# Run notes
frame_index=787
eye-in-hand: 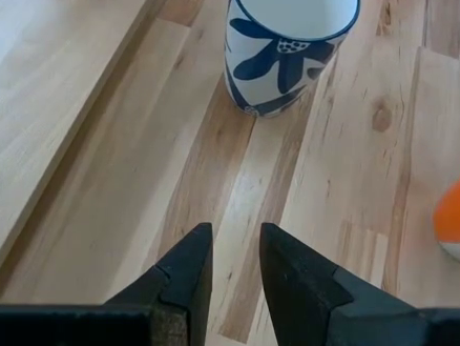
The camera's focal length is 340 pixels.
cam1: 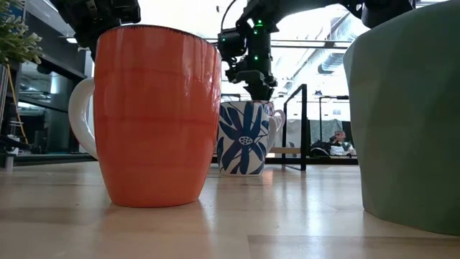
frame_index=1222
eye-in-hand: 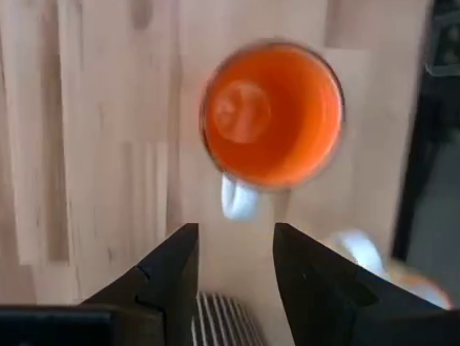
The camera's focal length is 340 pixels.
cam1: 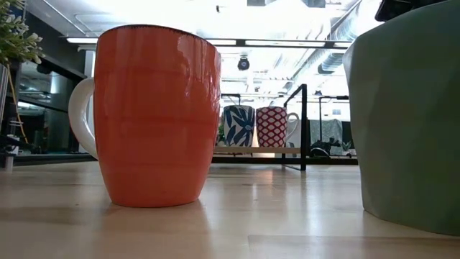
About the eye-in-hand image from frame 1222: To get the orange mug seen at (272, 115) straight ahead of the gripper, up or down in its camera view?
Up.
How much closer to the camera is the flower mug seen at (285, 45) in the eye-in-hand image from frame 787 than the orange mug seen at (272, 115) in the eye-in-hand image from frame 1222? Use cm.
6.3cm.
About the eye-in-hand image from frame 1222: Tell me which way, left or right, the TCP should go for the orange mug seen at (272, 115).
Right.
